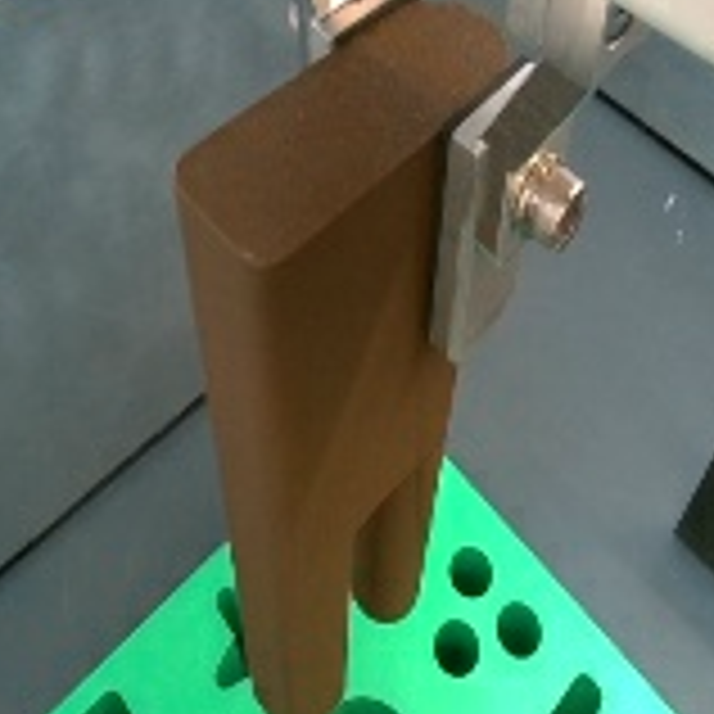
From where the camera is, is point (201, 490) the more distant one compared to the brown block at pixel (336, 363)? Format: JSON -> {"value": true}
What's the depth of point (219, 698) in this frame? Give it in inches. Format: JSON -> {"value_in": 12.7}
Estimate the distance from the camera to point (639, 680). Give it in inches. Format: JSON -> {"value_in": 12.8}
Not the pixel distance, the real one: how far is point (219, 698) from the brown block at pixel (336, 363)? Give it in inches. Format: JSON -> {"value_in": 9.3}
Point (671, 70) is how far from point (386, 368)? Give it in inches. Format: JSON -> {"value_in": 22.1}
When you look at this picture and think about how far things are from the camera, which would you say is nearer, point (671, 70) or point (702, 395)? Format: JSON -> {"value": "point (702, 395)"}
Which is the more faraway one, point (29, 160) or point (386, 368)? Format: JSON -> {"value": "point (29, 160)"}
